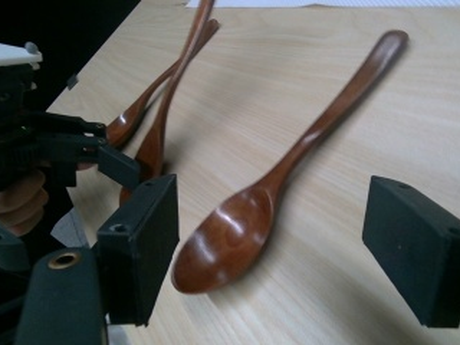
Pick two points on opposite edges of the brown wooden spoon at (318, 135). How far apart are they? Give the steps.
True size: about 17.8 cm
Edges: (185, 292), (405, 34)
Apparent size = sqrt((405 - 185)^2 + (292 - 34)^2) = 339 px
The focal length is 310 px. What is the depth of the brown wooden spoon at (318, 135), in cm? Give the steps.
Depth = focal length * true size / apparent size = 310 * 17.8 / 339 = 16.3 cm
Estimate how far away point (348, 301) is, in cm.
12.6
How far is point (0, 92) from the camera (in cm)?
19.9
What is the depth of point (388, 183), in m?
0.090
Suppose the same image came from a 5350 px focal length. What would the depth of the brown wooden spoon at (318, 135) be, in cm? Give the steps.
Depth = focal length * true size / apparent size = 5350 * 17.8 / 339 = 280.9 cm
